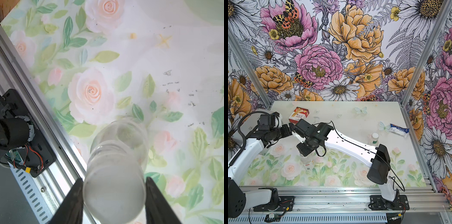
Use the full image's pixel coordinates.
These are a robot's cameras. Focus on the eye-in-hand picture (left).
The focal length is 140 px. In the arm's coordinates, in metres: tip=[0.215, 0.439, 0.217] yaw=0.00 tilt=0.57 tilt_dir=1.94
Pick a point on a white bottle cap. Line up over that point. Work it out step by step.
White bottle cap: pixel (113, 196)
Going straight down, the gripper lands at: (114, 183)
Gap right in the picture ≈ 0.002 m
Gap up in the picture ≈ -0.003 m
Picture right, in the arm's axes = (cos(yaw), sin(yaw)) = (cos(0.00), sin(0.00)) = (1.000, 0.000)
Picture up, in the arm's axes = (-sin(yaw), cos(yaw)) = (0.000, 1.000)
Move = gap right × picture right + gap up × picture up = 0.002 × (1.000, 0.000) + (-0.003) × (0.000, 1.000) = (0.002, -0.003) m
Target = tip + move = (0.215, 0.439) + (0.002, -0.003) = (0.217, 0.436) m
Length of the move = √(0.002² + (-0.003)²) = 0.004 m
Already lined up (within 0.02 m)? 0.004 < 0.02, so yes
